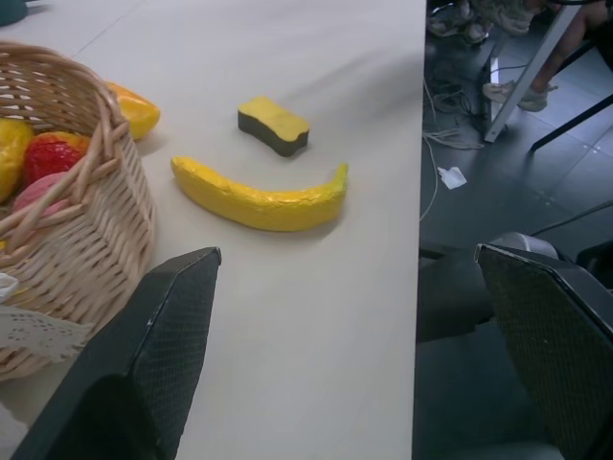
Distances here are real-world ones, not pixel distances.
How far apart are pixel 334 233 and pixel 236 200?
8.1cm

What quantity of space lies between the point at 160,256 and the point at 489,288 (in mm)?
228

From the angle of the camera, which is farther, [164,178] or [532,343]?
[164,178]

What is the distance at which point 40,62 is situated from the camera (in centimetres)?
25.3

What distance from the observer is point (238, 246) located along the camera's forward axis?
11.11 inches

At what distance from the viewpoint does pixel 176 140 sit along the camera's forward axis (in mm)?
348

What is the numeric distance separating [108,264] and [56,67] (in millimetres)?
149

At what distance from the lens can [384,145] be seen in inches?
14.48

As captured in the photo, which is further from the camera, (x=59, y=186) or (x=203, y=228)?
(x=203, y=228)

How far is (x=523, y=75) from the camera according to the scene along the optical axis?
121.3cm

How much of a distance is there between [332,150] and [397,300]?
0.158m

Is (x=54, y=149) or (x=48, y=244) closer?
(x=48, y=244)

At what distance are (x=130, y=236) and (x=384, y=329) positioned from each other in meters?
0.169

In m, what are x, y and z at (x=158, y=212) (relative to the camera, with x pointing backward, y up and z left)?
(-0.291, 0.015, 0.113)

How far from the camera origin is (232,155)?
13.44 inches

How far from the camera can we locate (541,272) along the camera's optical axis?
0.252 ft

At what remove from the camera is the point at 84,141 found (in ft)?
0.822

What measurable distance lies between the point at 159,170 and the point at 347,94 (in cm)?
21.6

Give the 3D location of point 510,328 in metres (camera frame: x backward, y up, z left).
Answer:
(-0.086, -0.022, -0.047)

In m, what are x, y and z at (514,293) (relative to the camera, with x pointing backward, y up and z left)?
(-0.086, -0.014, -0.048)

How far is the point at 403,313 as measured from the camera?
260 millimetres

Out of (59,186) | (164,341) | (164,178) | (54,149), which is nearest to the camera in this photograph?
(164,341)

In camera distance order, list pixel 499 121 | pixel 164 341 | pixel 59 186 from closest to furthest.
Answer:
pixel 164 341 → pixel 59 186 → pixel 499 121
